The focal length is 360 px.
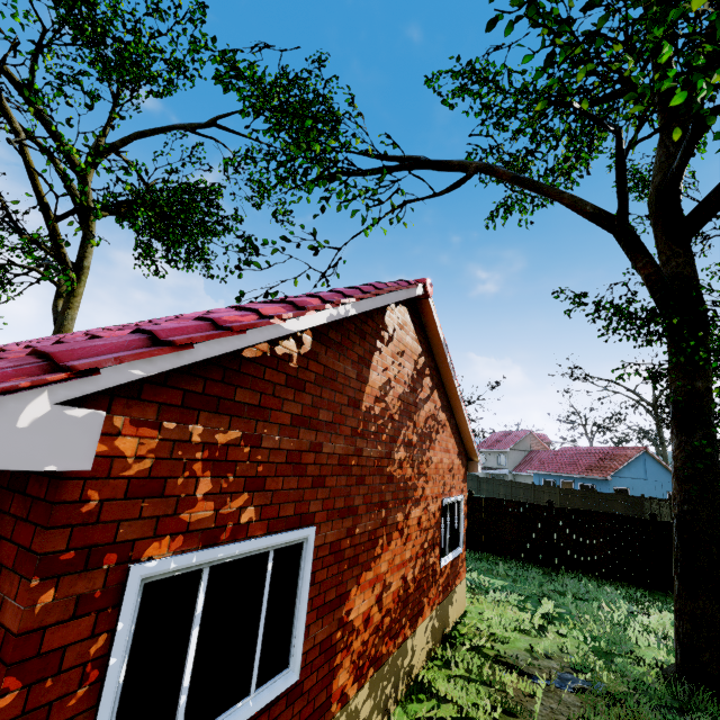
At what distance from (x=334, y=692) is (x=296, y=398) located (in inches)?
136

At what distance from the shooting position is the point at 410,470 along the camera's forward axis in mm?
6523

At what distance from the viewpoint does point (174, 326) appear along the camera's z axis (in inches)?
96.8

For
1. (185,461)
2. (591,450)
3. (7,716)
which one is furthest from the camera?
(591,450)

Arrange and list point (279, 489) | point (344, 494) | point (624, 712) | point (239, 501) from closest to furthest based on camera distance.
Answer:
point (239, 501)
point (279, 489)
point (344, 494)
point (624, 712)

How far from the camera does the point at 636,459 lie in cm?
3647

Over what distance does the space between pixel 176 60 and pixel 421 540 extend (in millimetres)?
26911

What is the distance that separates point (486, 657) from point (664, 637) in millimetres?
4978

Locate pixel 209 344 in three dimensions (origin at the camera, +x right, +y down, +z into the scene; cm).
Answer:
(-105, -11, 252)

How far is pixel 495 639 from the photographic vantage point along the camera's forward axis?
782 cm

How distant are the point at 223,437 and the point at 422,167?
10581mm

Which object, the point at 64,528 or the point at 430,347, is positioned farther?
the point at 430,347

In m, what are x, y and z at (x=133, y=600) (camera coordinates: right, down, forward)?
(-1.42, 1.50, 2.25)

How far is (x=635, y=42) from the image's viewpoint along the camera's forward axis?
6.05m

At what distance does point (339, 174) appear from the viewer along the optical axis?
26.1 feet

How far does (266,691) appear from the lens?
322cm

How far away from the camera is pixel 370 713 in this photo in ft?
15.9

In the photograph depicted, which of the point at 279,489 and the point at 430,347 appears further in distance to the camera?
the point at 430,347

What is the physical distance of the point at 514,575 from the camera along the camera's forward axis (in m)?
13.0

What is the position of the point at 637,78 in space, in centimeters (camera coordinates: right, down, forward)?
(363, -368, 471)

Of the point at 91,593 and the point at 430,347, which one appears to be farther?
the point at 430,347

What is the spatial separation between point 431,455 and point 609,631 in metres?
6.54

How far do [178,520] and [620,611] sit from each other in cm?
1285
